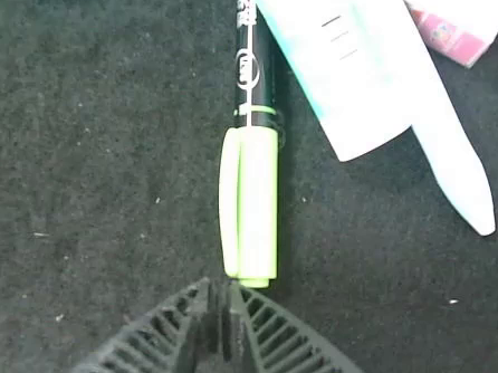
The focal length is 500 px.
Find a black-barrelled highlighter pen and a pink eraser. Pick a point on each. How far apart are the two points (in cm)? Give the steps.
Black-barrelled highlighter pen: at (250, 203), depth ~ 13.2 cm
Pink eraser: at (463, 9), depth ~ 12.9 cm
Gap across the image ~ 7.3 cm
Depth gap = 13.2 - 12.9 = 0.3 cm
Straight-line distance = sqrt(gap across the image**2 + depth gap**2) = sqrt(7.3**2 + 0.3**2) = 7.3 cm
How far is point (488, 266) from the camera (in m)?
0.135
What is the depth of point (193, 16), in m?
0.146
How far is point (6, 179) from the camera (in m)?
0.146
